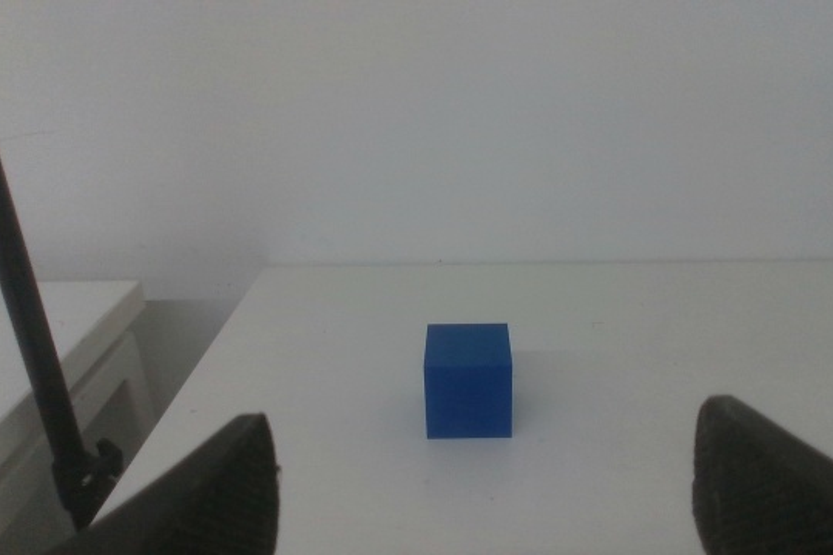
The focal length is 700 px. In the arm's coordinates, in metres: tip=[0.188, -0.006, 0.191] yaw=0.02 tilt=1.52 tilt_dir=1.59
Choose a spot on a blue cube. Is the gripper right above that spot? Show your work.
Blue cube: at (466, 347)
Where the gripper would land: below the picture
Offset right in the picture: about -0.006 m
Offset up in the picture: about 0.268 m
Picture right, in the arm's axes = (cos(yaw), sin(yaw)) = (cos(0.02), sin(0.02)) = (1.000, 0.020)
Picture up, in the arm's axes = (-sin(yaw), cos(yaw)) = (-0.020, 1.000)
Move = offset right * picture right + offset up * picture up = -0.006 * (1.000, 0.020) + 0.268 * (-0.020, 1.000) = (-0.011, 0.268) m
New position = tip + move = (0.188, -0.006) + (-0.011, 0.268) = (0.177, 0.262) m
Length of the move = sqrt((-0.011)^2 + 0.268^2) = 0.268 m
Lined up (within 0.02 m)? 0.268 >= 0.02, so no
